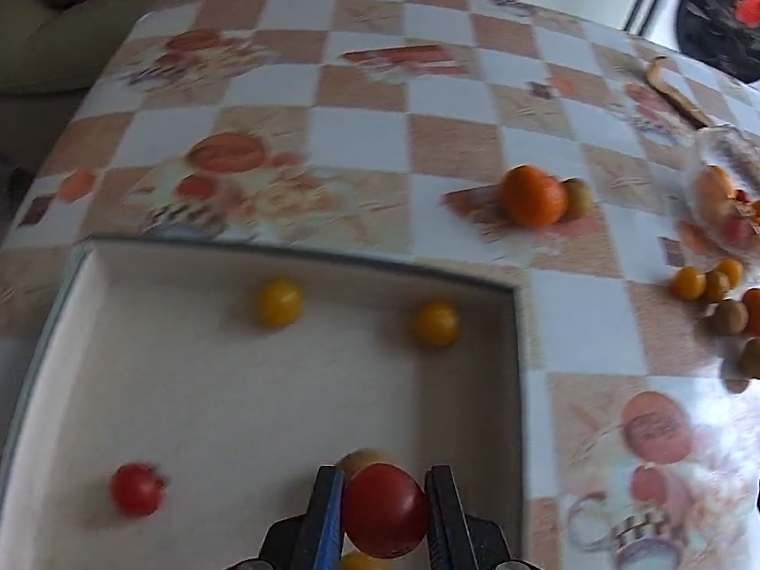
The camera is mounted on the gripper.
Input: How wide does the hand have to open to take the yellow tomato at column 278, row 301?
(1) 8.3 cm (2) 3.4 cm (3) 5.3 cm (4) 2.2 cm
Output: 4
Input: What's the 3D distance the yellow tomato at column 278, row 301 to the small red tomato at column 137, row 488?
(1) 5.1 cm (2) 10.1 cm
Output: 2
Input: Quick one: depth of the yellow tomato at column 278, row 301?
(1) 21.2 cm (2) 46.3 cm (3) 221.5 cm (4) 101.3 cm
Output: 1
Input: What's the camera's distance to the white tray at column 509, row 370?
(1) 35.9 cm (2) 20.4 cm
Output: 2
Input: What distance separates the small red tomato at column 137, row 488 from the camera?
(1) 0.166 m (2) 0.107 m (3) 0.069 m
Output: 1
